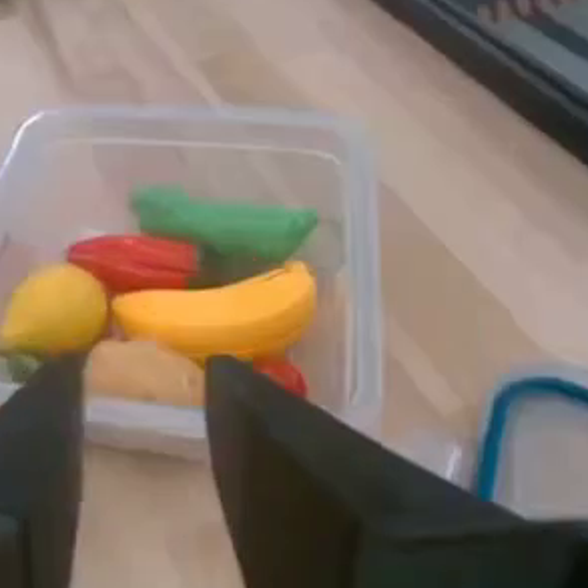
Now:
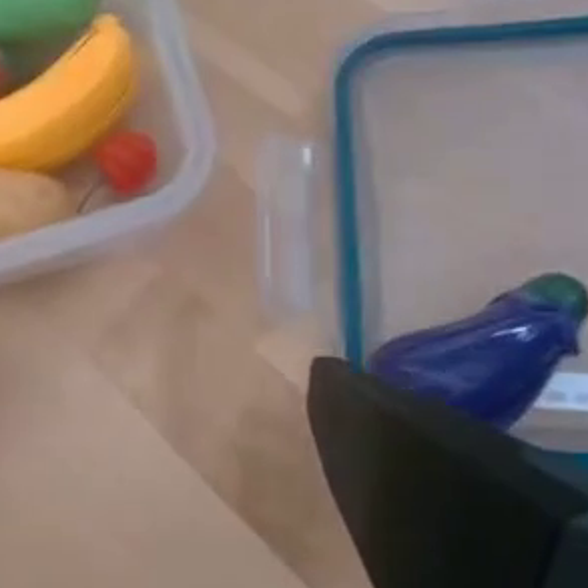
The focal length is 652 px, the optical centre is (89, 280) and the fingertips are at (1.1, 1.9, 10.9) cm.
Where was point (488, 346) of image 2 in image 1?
out of view
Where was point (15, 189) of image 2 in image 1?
[168, 367]
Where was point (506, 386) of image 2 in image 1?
out of view
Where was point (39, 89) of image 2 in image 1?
[221, 295]
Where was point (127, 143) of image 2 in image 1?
[282, 373]
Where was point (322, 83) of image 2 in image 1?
[480, 397]
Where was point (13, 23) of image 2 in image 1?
[219, 235]
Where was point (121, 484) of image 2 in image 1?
out of view
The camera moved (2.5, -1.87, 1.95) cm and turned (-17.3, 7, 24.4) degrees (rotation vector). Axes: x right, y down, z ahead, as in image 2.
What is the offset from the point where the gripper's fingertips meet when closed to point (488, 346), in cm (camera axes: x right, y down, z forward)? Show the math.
Same point in image 1: out of view, so can't triangulate
Estimated depth ≈ 19.4 cm
Right of the camera = (x - centre x) · depth / focal length = (488 - 89) · 19.4 / 652 = 11.9 cm
Down from the camera = (y - centre y) · depth / focal length = (346 - 280) · 19.4 / 652 = 2.0 cm
From the fingertips = (right, down, depth) - fingertips = (11.9, 2.0, 19.4) - (1.1, 1.9, 10.9) = (10.8, 0.1, 8.5) cm
Would the fingertips close on that exact spot? no
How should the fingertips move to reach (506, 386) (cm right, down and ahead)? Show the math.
Same point in image 1: out of view, so can't triangulate
Estimated depth ≈ 19.1 cm
Right of the camera ≈ 12.4 cm
Down from the camera ≈ 3.1 cm
From the fingertips = (right, down, depth) - fingertips = (12.4, 3.1, 19.1) - (1.1, 1.9, 10.9) = (11.3, 1.2, 8.2) cm
Would the fingertips close on that exact spot? no
